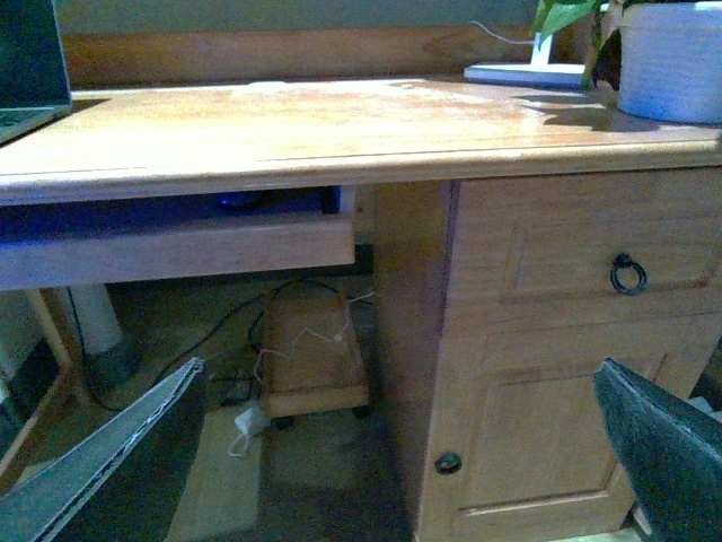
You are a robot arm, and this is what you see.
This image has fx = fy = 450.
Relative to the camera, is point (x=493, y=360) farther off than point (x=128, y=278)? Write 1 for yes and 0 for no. 1
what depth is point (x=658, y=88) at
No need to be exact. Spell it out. Fifty centimetres
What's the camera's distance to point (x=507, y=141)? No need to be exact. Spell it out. Forty-three centimetres
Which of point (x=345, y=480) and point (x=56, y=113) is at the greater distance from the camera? Point (x=345, y=480)
